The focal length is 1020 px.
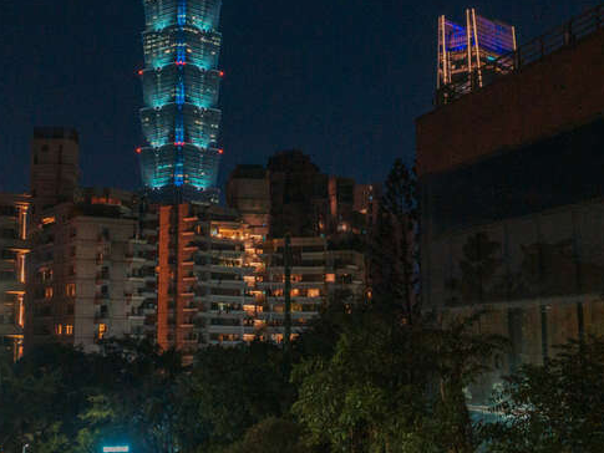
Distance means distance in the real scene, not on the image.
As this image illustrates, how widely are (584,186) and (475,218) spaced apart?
4.99 m

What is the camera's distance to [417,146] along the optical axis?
3269cm

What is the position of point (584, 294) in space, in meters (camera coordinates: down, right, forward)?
(1.55, 6.67, 25.28)

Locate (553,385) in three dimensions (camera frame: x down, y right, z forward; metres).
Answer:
(3.36, 5.35, 22.96)

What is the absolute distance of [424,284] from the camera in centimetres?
3218

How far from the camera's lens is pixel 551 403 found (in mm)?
22791

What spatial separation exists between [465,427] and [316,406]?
431cm

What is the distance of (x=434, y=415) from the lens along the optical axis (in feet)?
82.6

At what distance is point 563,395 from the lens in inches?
900

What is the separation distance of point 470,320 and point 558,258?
2.69 m

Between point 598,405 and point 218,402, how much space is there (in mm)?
28131

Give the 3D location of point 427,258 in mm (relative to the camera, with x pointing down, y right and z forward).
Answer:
(923, 3821, 32188)

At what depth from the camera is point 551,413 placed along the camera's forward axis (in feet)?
74.6

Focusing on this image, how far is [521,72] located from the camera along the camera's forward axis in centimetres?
2819

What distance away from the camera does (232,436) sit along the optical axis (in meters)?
48.2

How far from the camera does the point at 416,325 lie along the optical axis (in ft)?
92.2

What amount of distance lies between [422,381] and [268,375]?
2215cm

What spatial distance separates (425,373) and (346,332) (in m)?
2.28
